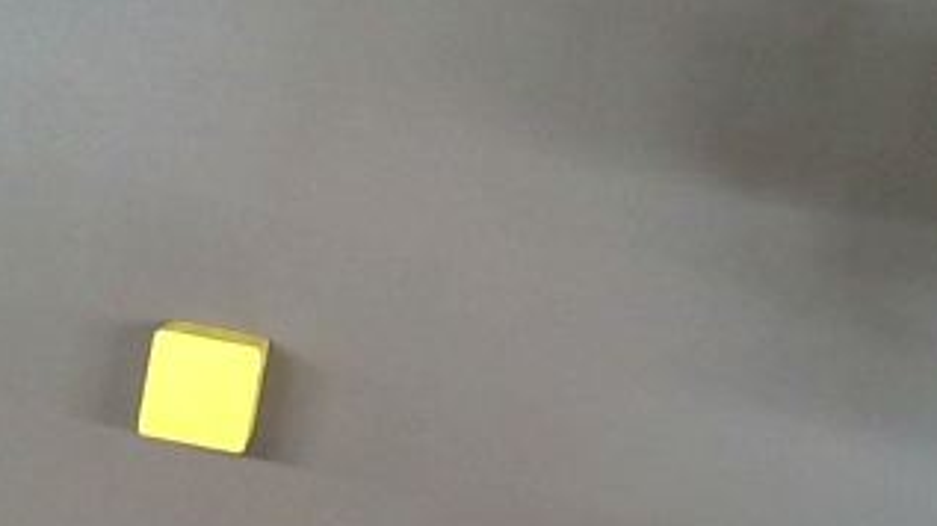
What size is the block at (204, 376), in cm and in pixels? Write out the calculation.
True size: about 5.2 cm
Opposite edges: (193, 443), (213, 330)
Size in the image = sqrt((213 - 193)^2 + (443 - 330)^2) = 115 px
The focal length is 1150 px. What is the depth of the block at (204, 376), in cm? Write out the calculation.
Distance = focal length * true size / size in the image = 1150 * 5.2 / 115 = 52.0 cm
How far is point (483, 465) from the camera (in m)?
0.571
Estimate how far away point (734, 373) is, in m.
0.563
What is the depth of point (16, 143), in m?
0.557
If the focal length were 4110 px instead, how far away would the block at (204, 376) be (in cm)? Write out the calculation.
Distance = focal length * true size / size in the image = 4110 * 5.2 / 115 = 185.8 cm
